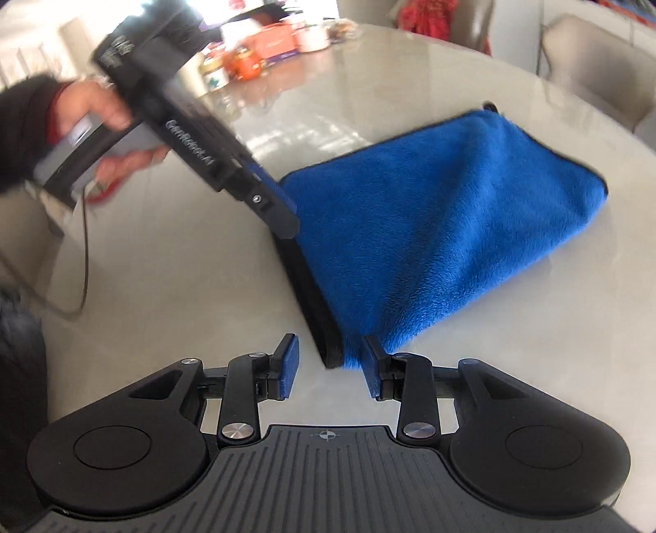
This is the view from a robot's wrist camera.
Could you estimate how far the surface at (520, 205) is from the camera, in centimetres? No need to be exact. 20 centimetres
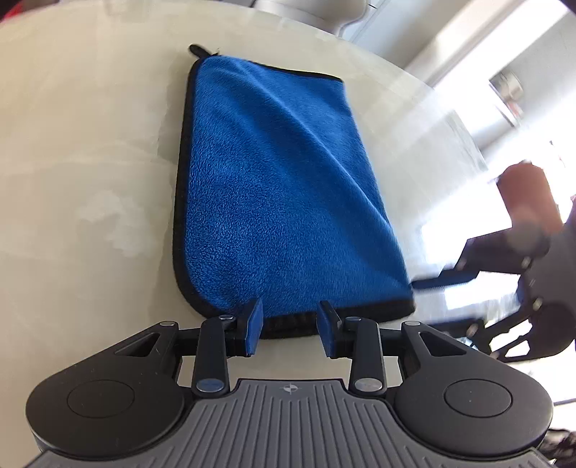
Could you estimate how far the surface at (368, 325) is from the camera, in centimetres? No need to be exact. 9 centimetres
